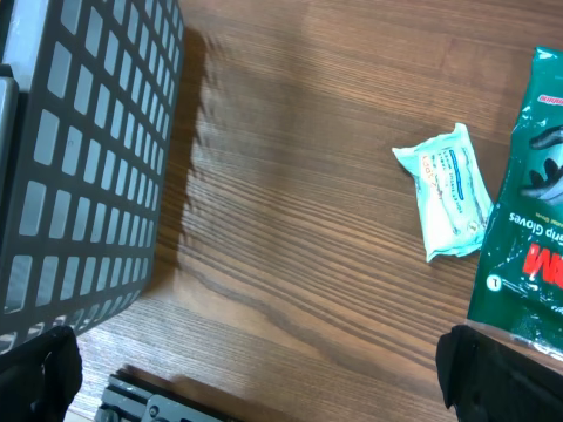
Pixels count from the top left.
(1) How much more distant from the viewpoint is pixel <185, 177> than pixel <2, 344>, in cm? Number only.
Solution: 25.7
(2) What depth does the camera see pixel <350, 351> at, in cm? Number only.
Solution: 38.5
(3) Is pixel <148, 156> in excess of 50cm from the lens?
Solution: no
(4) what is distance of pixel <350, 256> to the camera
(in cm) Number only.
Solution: 39.9
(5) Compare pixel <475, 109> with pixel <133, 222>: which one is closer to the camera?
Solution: pixel <133, 222>
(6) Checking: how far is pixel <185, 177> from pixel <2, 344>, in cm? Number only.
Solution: 27.6
